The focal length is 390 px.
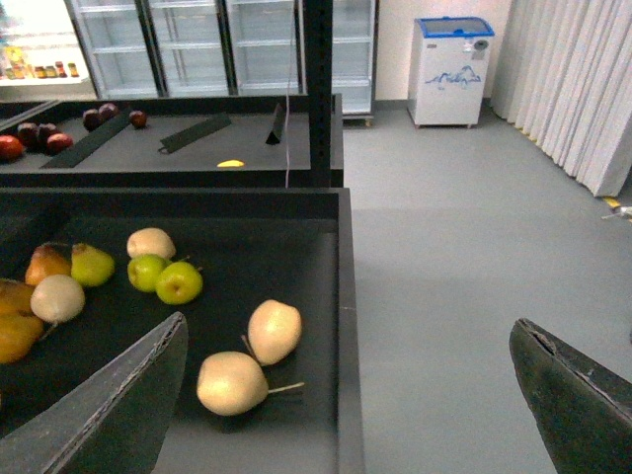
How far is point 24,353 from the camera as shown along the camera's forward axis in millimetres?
597

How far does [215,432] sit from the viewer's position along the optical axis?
0.489m

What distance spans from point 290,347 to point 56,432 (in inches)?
20.39

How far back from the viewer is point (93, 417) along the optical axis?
6.5 cm

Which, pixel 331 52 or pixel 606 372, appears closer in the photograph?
pixel 606 372

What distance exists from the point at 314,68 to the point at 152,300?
1.761ft

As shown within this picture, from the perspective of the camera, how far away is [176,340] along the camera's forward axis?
0.299 ft

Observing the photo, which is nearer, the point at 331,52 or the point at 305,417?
the point at 305,417

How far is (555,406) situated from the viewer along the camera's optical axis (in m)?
0.082

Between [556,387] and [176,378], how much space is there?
84 mm

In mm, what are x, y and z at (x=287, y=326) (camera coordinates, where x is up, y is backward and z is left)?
(-122, -568, 41)

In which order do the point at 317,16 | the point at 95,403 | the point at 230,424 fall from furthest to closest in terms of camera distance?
the point at 317,16
the point at 230,424
the point at 95,403

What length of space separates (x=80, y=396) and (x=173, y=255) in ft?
2.489

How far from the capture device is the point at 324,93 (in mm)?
802

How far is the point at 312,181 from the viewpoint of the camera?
0.907 m

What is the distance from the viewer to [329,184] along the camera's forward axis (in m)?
0.905

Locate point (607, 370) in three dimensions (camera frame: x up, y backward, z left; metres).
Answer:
(-0.026, -0.078, -0.059)

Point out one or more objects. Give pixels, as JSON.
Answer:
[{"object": "grey floor", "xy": [444, 297]}]
